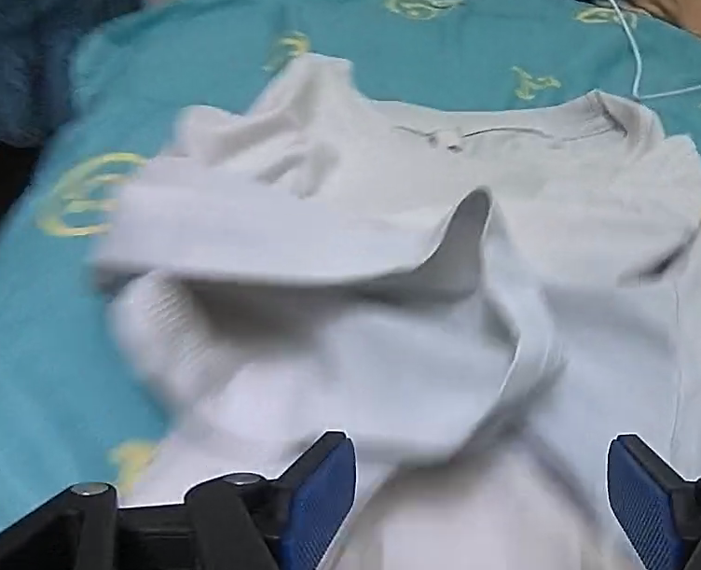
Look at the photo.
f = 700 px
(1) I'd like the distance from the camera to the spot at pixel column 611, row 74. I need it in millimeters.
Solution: 558 millimeters, roughly.
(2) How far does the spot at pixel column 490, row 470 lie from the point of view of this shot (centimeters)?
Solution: The spot at pixel column 490, row 470 sits about 23.6 centimeters away.
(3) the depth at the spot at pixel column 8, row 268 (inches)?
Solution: About 14.0 inches.
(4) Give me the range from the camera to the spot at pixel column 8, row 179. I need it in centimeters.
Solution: I'd say 108.1 centimeters.
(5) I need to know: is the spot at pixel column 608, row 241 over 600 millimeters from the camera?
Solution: Nope.
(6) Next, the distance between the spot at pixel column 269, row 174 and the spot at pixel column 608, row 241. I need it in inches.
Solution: I get 6.9 inches.
